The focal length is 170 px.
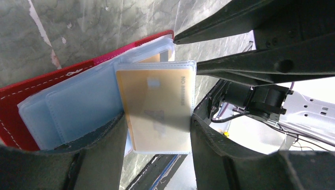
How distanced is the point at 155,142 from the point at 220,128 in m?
0.59

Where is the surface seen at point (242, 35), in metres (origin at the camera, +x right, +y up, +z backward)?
(0.205, 0.164, -0.463)

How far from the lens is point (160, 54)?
0.481ft

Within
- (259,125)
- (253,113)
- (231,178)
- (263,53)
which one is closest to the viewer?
(231,178)

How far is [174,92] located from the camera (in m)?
0.12

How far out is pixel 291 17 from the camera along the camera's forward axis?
4.70 inches

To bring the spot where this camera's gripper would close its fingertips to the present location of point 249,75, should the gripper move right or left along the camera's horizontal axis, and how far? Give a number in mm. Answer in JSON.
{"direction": "right", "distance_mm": 72}

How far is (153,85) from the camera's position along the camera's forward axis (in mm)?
122

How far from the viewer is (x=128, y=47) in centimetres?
14.0

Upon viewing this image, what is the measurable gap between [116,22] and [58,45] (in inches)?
1.74

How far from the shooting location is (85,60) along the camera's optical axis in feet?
0.38

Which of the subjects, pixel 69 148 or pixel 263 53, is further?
pixel 263 53

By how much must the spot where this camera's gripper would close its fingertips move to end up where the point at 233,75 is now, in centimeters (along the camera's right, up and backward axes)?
(6.7, 3.6, -0.7)

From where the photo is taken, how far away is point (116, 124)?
0.11 metres

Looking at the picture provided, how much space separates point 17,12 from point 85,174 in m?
0.08

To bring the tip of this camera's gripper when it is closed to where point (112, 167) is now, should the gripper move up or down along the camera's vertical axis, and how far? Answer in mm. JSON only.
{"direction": "down", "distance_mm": 25}

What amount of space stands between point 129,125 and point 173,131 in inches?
1.48

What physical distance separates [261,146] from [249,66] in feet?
3.74

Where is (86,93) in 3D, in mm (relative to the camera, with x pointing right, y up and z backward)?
(-50, 2, -106)

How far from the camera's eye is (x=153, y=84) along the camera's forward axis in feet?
0.40

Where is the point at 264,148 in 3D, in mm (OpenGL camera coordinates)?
(606, -328, -1056)

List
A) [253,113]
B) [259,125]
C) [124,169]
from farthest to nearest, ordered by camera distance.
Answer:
[259,125] > [253,113] > [124,169]

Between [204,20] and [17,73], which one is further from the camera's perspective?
[204,20]

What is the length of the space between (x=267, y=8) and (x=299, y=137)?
79.8 centimetres

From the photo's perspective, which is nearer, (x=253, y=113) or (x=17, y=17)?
(x=17, y=17)

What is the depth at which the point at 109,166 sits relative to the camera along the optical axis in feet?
0.31

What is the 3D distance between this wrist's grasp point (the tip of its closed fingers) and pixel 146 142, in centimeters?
2.8
